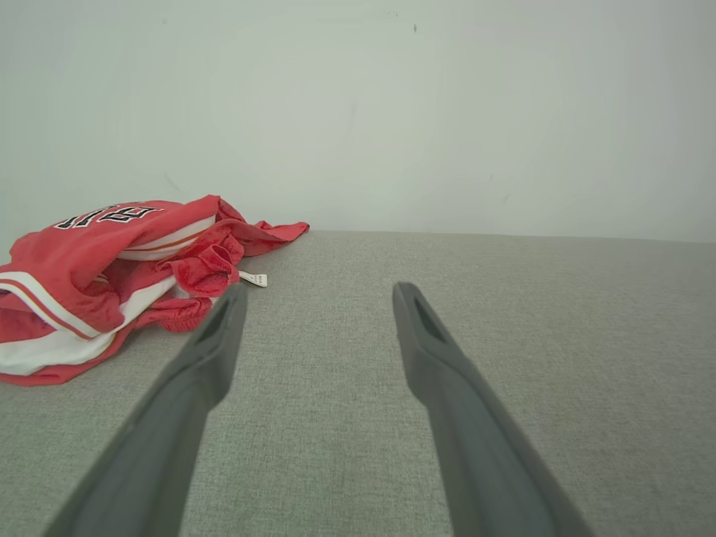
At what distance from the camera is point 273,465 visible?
0.203m

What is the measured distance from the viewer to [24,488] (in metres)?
0.176

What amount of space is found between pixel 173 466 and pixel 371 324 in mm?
252

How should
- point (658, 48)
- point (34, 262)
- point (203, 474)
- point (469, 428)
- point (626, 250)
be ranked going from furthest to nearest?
point (658, 48) → point (626, 250) → point (34, 262) → point (203, 474) → point (469, 428)

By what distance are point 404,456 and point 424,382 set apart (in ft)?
0.505

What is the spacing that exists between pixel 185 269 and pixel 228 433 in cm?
14.2

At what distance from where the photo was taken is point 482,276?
15.11 inches

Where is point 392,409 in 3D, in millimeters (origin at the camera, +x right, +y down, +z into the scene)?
(23, 94, 238)

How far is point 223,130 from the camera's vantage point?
1.922 ft

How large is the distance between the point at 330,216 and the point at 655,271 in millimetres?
454

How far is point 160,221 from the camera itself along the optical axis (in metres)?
0.279

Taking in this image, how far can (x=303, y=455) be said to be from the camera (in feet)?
0.688

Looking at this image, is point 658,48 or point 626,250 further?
point 658,48

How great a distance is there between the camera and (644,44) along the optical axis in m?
0.556

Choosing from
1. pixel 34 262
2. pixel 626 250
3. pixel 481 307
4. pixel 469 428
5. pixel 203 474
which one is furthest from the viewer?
pixel 626 250

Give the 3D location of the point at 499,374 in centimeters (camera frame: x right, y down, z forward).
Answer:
(10.2, 7.7, 26.7)

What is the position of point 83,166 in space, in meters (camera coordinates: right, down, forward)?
(-0.497, -0.187, 0.600)

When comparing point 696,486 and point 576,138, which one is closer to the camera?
point 696,486

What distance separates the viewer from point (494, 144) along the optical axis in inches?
24.17

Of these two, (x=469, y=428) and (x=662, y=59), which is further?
(x=662, y=59)

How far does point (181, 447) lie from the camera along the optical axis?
6.2 centimetres

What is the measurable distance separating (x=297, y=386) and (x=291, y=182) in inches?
17.81

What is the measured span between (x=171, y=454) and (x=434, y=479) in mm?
186
